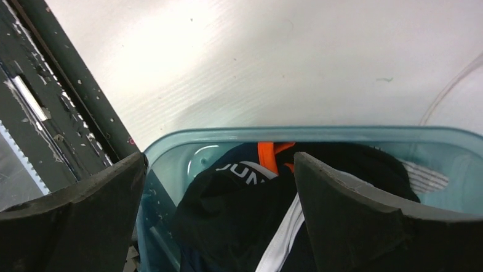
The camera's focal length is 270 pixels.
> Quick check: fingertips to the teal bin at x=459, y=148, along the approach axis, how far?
1.9in.
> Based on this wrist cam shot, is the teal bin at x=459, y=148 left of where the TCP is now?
No.
